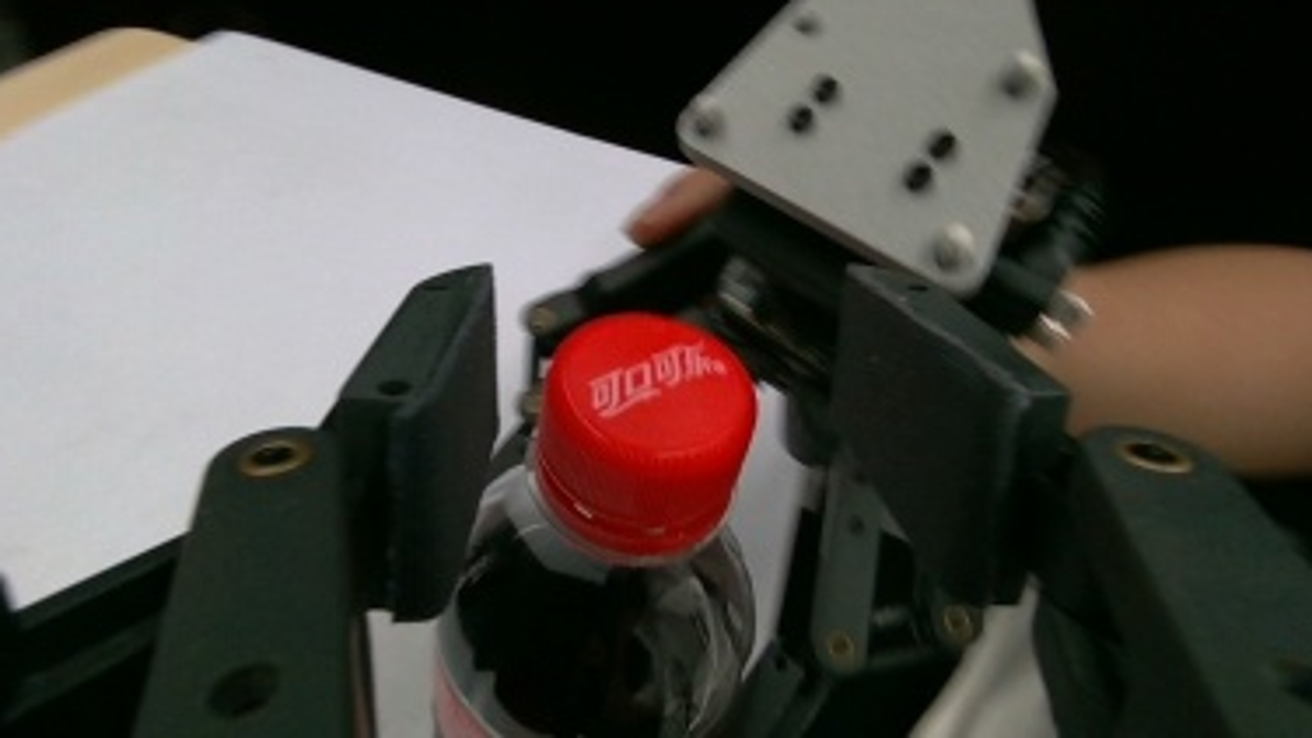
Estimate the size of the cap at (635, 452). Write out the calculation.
Physical size ≈ 3.7 cm
Opposite edges: (605, 560), (674, 318)
Apparent size = sqrt((674 - 605)^2 + (560 - 318)^2) = 252 px
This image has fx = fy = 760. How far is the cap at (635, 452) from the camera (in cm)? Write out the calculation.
Depth = focal length * physical size / apparent size = 760 * 3.7 / 252 = 11.2 cm
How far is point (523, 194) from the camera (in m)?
0.486
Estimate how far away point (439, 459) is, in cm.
7.9
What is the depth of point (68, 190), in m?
0.423
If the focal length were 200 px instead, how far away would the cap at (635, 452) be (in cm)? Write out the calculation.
Depth = focal length * physical size / apparent size = 200 * 3.7 / 252 = 2.9 cm
